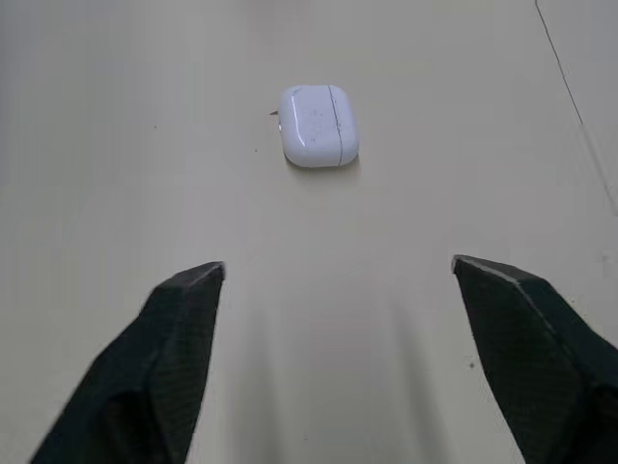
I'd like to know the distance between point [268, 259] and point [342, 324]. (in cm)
approx. 5.0 cm
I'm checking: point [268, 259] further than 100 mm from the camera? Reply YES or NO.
YES
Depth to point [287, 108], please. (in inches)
approx. 8.3 in
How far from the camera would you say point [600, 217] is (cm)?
approx. 24.3 cm
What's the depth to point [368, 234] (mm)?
approx. 211 mm
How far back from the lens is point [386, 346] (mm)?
approx. 191 mm
